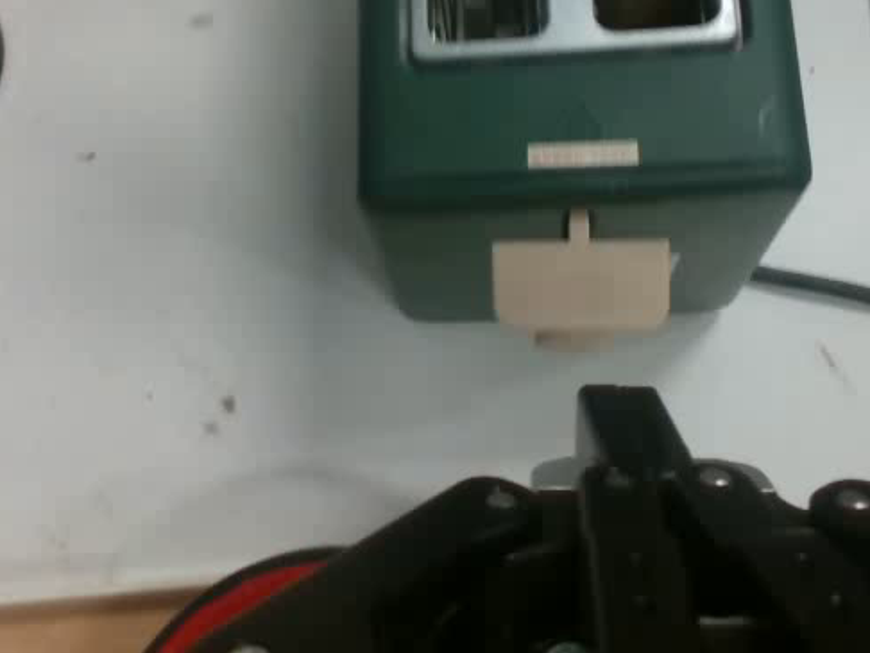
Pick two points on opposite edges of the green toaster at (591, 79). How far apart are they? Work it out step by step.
True size: about 12.2 cm
Opposite edges: (360, 79), (799, 79)
Size in the image = 799 - 360 = 439 px
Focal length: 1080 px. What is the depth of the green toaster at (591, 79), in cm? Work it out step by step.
Distance = focal length * true size / size in the image = 1080 * 12.2 / 439 = 30.0 cm
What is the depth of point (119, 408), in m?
0.453
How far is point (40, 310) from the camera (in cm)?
46.8
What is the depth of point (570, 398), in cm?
43.8
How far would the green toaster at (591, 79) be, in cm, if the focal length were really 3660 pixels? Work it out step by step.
Distance = focal length * true size / size in the image = 3660 * 12.2 / 439 = 101.7 cm
